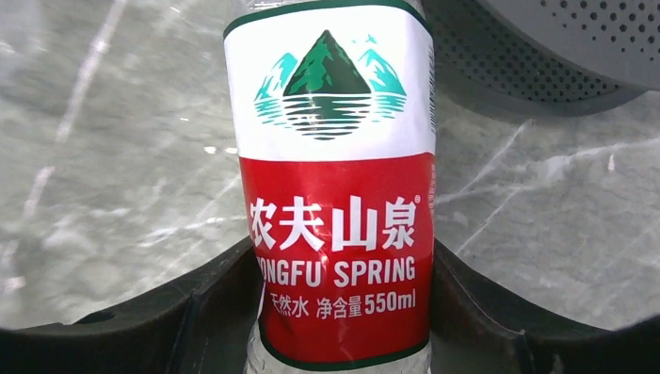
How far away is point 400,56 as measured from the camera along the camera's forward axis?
0.10 metres

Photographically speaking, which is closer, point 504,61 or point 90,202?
point 504,61

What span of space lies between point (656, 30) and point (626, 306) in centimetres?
14.9

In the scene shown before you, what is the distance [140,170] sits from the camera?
0.693 feet

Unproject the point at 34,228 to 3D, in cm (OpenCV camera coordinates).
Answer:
(-15.0, 2.1, 21.5)

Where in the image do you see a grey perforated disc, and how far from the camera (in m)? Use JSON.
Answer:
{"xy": [590, 24], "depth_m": 0.135}

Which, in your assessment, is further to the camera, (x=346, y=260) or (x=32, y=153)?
(x=32, y=153)

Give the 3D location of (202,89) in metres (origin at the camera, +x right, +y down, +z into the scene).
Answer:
(-0.063, -0.048, 0.207)

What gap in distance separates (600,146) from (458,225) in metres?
0.09

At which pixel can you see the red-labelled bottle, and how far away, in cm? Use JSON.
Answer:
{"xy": [331, 241], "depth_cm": 10.1}

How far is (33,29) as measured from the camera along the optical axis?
207 millimetres

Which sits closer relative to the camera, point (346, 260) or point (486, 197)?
point (346, 260)

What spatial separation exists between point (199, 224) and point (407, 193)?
14.0 centimetres

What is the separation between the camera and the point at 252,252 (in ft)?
0.42

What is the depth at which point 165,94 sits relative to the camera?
20.8cm

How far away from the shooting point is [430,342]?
0.366 feet

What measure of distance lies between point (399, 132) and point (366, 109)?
0.01 m

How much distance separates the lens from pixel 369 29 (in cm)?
9.8

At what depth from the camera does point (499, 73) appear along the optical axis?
0.19m
